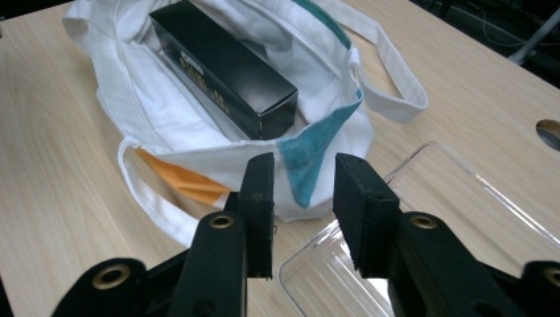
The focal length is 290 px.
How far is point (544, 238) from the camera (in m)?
0.265
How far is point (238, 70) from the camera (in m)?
0.270
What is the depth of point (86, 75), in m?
0.329
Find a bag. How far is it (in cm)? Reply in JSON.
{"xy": [160, 118], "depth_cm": 27.7}
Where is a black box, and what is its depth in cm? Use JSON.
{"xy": [254, 95], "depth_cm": 25.6}
